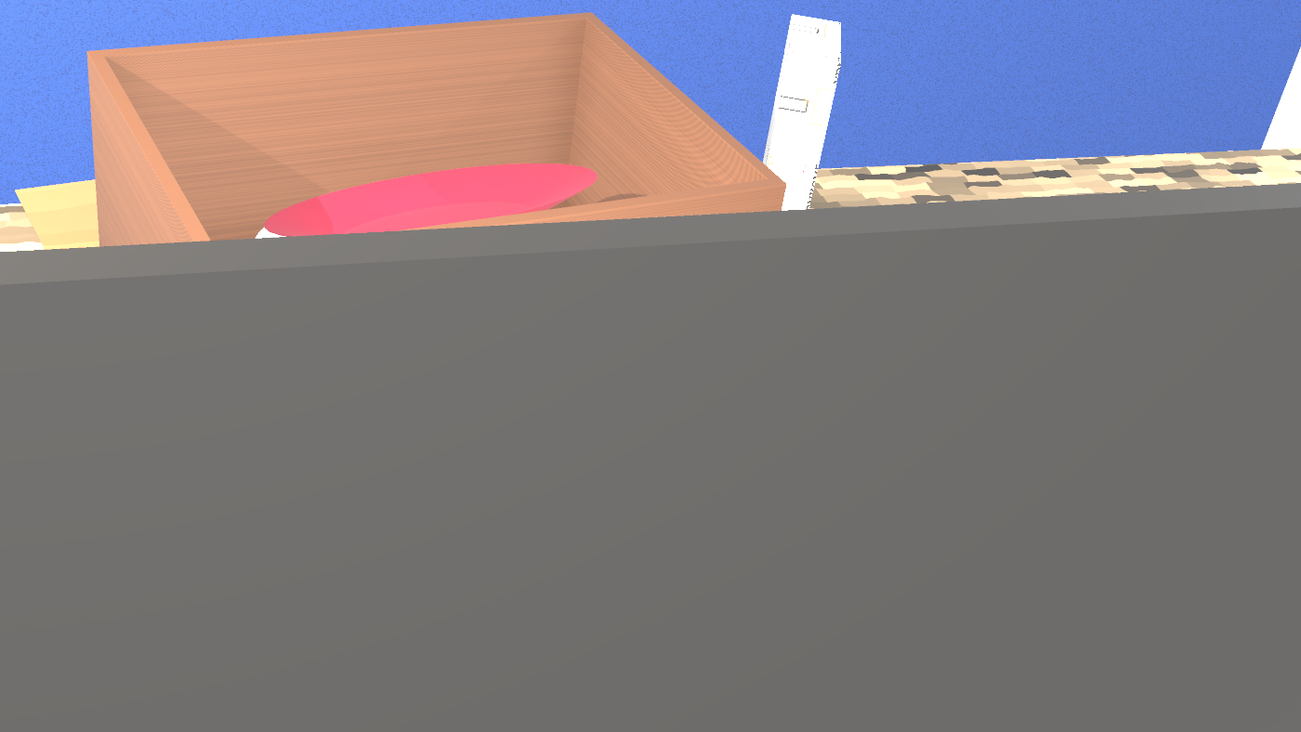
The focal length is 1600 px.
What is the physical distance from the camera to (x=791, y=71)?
1.275 m

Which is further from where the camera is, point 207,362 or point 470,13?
point 470,13

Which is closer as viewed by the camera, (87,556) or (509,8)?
(87,556)

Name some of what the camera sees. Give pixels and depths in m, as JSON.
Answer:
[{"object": "box", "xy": [803, 106], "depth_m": 1.290}]

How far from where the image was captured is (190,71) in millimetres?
1162

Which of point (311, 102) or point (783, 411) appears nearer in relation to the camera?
point (783, 411)

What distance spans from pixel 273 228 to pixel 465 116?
8.89 inches

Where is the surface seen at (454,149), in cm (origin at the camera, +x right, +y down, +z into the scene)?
(-16.0, -17.7, 131.0)

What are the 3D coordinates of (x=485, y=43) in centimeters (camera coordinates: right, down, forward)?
(-13.1, -25.6, 126.9)

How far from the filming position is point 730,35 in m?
1.755

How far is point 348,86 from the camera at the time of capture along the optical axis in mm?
1231

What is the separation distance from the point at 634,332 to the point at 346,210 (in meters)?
0.672

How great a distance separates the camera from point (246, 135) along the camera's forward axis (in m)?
1.213

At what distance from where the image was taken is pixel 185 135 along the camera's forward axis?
118.8cm

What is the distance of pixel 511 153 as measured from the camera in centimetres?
134.0

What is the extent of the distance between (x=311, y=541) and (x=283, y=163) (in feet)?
2.277

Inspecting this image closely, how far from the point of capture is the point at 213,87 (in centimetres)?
117.8

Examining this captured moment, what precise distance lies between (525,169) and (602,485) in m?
0.652
